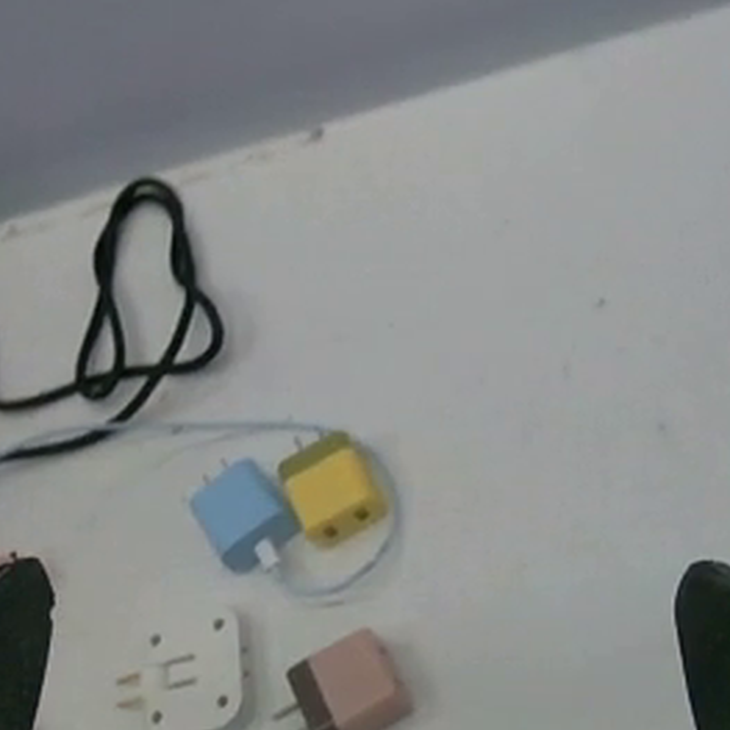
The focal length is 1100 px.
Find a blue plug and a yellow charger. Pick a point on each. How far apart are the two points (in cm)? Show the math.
Blue plug: at (242, 512), depth ≈ 55.2 cm
Yellow charger: at (334, 495), depth ≈ 53.9 cm
Offset across the image ≈ 4.8 cm
Depth offset = 55.2 − 53.9 = 1.3 cm
Straight-line distance = √(offset across the image² + depth offset²) = √(4.8² + 1.3²) = 5.0 cm
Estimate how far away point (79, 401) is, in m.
0.67
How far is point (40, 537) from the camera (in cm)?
62.7
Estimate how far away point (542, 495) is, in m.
0.53
